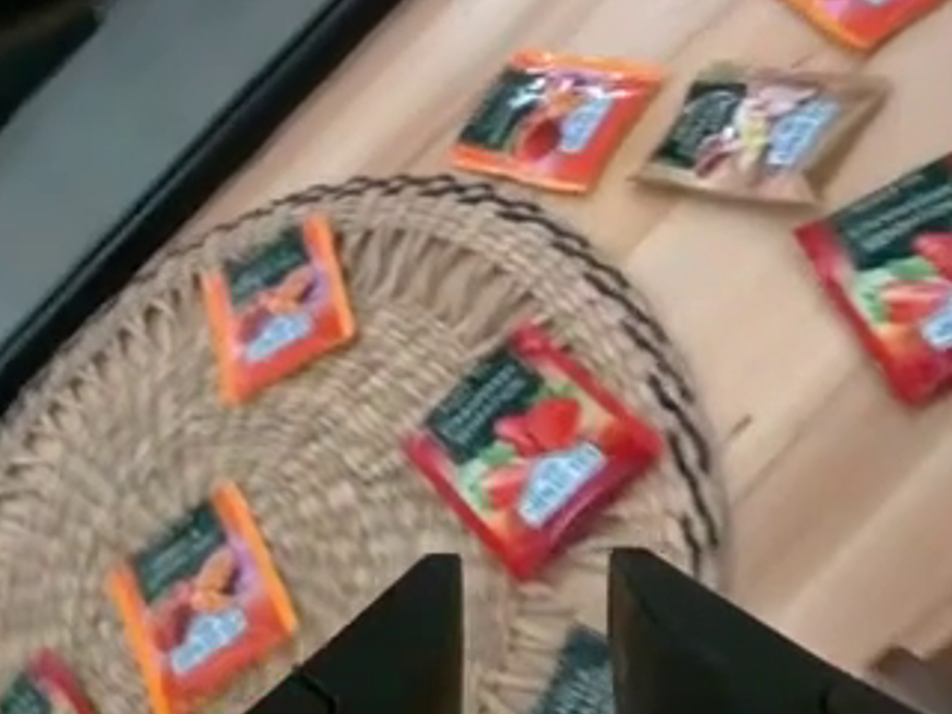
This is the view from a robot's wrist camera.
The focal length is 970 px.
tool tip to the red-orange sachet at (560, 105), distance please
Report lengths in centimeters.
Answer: 33.2
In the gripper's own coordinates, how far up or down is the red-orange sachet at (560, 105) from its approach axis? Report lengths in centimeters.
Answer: up by 4.6
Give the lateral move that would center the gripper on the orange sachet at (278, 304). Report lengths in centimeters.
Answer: left by 8.6
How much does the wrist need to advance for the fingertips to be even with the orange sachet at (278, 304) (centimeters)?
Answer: 31.1
